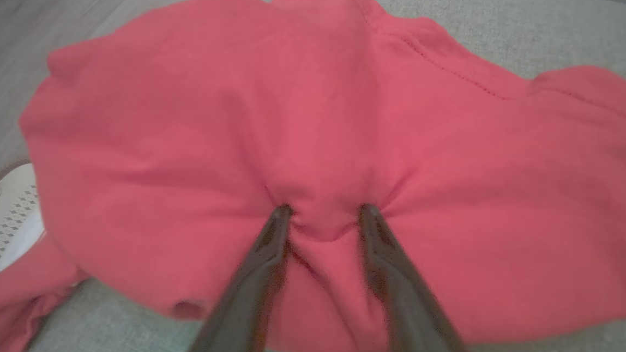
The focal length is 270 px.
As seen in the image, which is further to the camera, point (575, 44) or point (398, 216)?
point (575, 44)

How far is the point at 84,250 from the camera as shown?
10.0 centimetres

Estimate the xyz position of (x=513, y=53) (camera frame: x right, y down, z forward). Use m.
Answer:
(0.114, -0.070, 0.146)

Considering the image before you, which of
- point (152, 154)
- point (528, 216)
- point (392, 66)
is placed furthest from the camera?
point (392, 66)

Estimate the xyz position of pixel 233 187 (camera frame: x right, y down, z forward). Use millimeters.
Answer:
(-32, 5, 107)

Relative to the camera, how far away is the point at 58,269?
115 millimetres

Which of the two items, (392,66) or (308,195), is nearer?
(308,195)

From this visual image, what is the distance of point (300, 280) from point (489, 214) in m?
0.075

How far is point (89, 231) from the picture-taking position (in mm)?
102

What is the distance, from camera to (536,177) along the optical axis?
95mm

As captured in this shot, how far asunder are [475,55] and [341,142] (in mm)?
96

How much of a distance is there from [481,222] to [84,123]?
175mm

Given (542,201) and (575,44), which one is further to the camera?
(575,44)

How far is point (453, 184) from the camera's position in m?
0.099

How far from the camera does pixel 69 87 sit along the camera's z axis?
0.129 meters

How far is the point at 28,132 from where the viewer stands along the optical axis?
0.132 metres

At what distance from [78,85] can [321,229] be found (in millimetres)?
131

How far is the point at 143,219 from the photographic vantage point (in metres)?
0.103

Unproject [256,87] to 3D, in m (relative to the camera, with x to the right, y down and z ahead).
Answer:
(-0.024, -0.037, 0.115)

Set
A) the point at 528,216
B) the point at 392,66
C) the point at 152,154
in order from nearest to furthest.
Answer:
the point at 528,216
the point at 152,154
the point at 392,66

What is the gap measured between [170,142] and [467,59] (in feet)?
0.491

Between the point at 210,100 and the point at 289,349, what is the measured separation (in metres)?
0.103

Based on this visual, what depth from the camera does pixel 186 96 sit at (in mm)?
118
